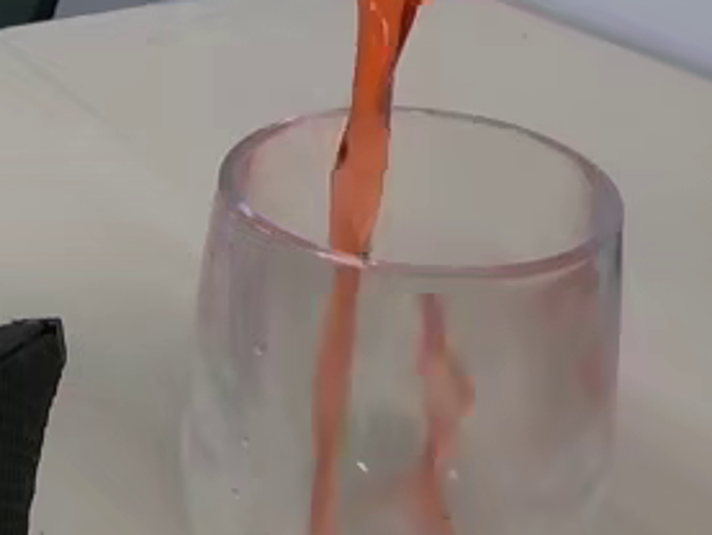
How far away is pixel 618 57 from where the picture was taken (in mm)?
732

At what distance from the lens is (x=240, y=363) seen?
0.15 m

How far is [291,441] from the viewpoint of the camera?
0.15 m

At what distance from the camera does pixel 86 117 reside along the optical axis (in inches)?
22.98

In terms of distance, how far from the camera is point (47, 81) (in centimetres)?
62.8

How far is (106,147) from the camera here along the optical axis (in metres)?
0.55

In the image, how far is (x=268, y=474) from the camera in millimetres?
151
